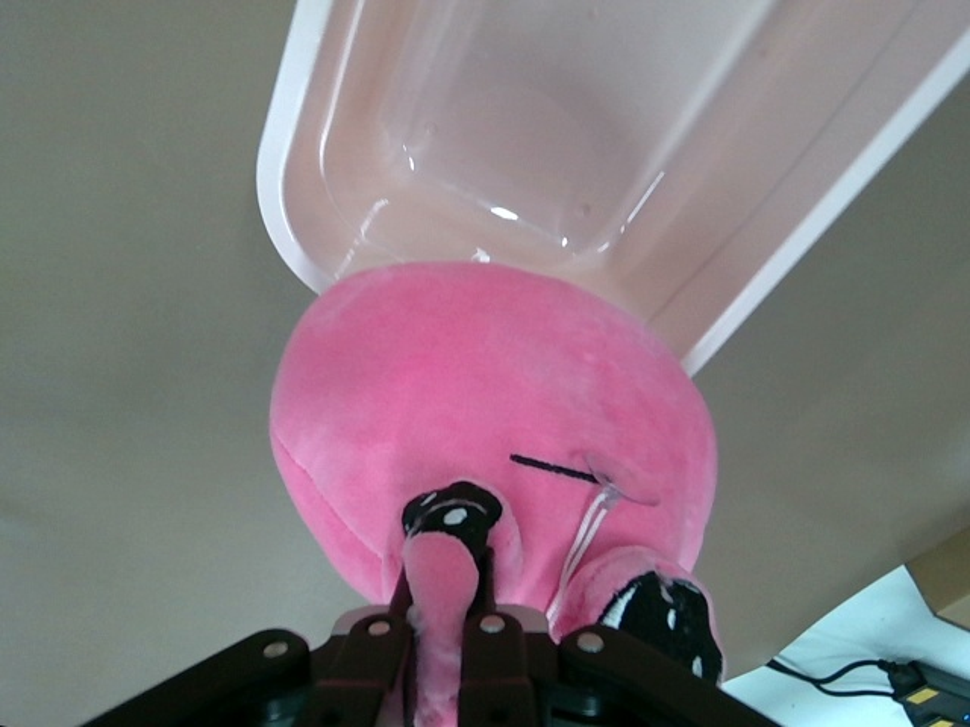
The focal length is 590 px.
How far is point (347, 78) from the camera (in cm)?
33.6
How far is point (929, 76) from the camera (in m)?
0.22
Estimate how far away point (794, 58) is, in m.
0.33
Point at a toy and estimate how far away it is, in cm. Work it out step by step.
Pixel: (470, 408)
Opposite edges: (302, 514), (715, 446)
Size in pixels = √((715 − 302)² + (514 − 446)²) = 419 px
True size ≈ 14.4 cm
Distance = focal length × true size ÷ size in pixels = 590 × 14.4 ÷ 419 = 20.3 cm
